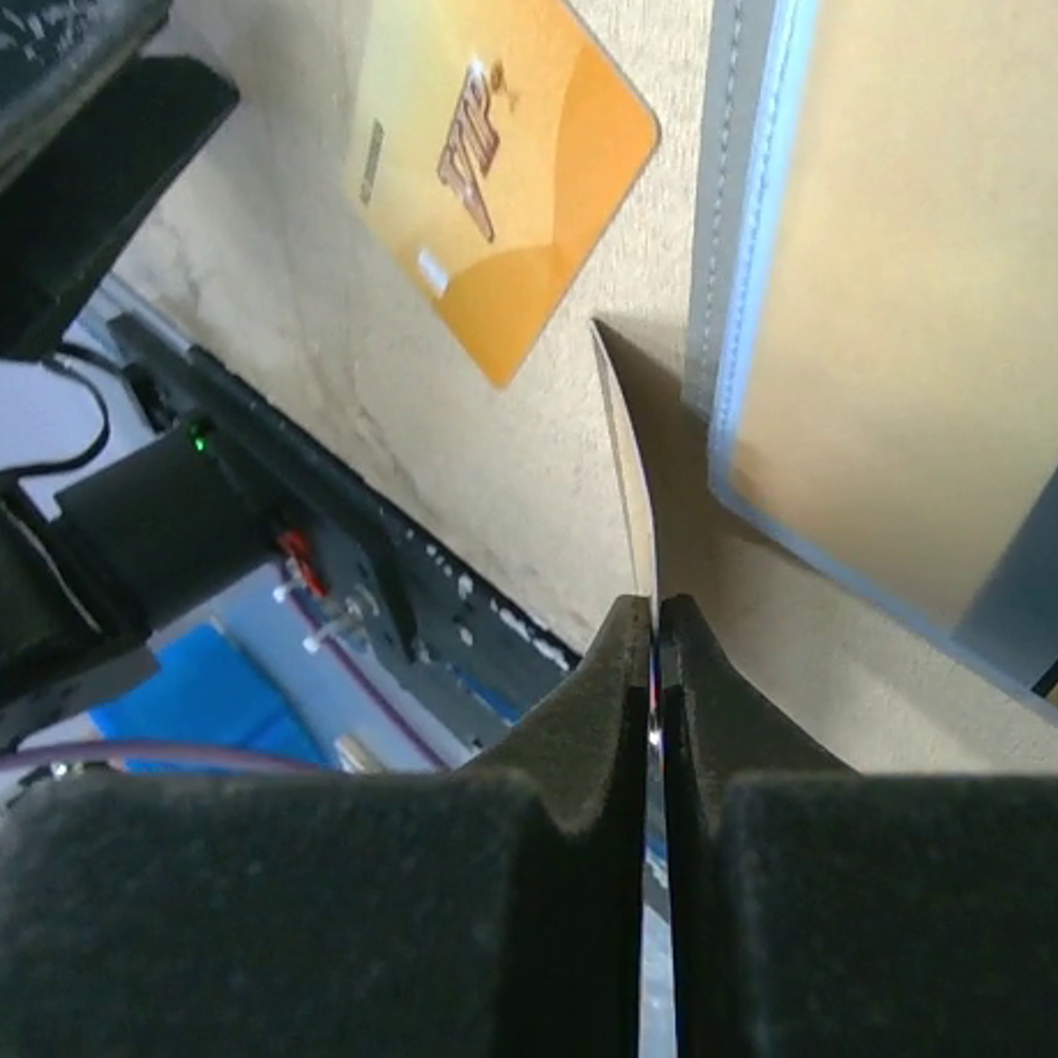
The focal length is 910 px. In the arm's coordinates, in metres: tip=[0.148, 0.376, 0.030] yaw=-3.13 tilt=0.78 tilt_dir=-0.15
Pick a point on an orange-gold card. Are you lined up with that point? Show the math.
Orange-gold card: pixel (503, 137)
Going straight down, the gripper lands at: (740, 547)
Offset right in the picture ≈ -0.049 m
Offset up in the picture ≈ 0.060 m
Picture right, in the arm's axes = (cos(yaw), sin(yaw)) = (cos(-3.13), sin(-3.13)) = (-1.000, -0.012)
Picture up, in the arm's axes = (-sin(yaw), cos(yaw)) = (0.012, -1.000)
Move = offset right * picture right + offset up * picture up = -0.049 * (-1.000, -0.012) + 0.060 * (0.012, -1.000) = (0.050, -0.059) m
New position = tip + move = (0.148, 0.376) + (0.050, -0.059) = (0.198, 0.317) m
Distance to move = sqrt(0.050^2 + (-0.059)^2) = 0.077 m
Lined up (within 0.02 m)? 0.077 >= 0.02, so no
